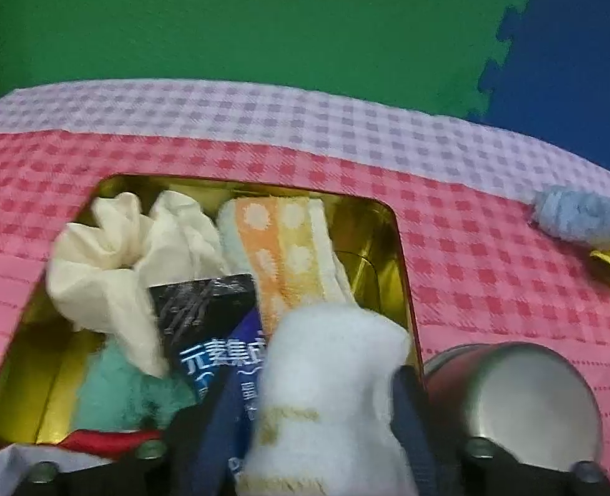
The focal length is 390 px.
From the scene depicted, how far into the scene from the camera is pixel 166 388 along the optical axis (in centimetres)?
13.2

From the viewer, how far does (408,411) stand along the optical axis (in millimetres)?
95

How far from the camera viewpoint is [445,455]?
0.237 ft

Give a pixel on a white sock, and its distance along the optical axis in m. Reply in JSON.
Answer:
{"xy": [332, 402], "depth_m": 0.113}

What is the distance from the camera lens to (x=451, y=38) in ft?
1.206

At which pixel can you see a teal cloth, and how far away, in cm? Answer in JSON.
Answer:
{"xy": [120, 390], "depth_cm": 13.1}

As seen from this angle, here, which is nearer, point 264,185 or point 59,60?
point 264,185

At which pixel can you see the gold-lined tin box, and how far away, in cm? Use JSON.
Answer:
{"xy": [382, 252], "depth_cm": 20.7}

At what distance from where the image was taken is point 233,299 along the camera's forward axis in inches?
6.29

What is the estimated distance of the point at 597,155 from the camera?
1.386 ft

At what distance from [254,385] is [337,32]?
382mm

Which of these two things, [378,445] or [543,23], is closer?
[378,445]

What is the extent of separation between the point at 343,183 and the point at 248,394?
0.208 meters

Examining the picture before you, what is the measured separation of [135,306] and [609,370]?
1.002 feet

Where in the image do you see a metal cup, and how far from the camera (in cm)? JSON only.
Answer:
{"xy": [519, 402], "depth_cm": 14.4}

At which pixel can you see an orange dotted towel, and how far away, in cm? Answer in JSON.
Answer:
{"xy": [288, 252], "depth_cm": 18.9}

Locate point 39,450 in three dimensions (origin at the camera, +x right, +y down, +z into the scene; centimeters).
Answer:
(-9.0, 6.5, 9.3)

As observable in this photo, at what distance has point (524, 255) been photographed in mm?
281

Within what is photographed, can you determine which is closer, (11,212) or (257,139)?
(11,212)

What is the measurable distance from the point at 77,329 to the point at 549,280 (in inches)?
13.02

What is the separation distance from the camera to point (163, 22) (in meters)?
0.373

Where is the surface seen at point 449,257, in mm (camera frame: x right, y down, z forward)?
(104, 6, 264)
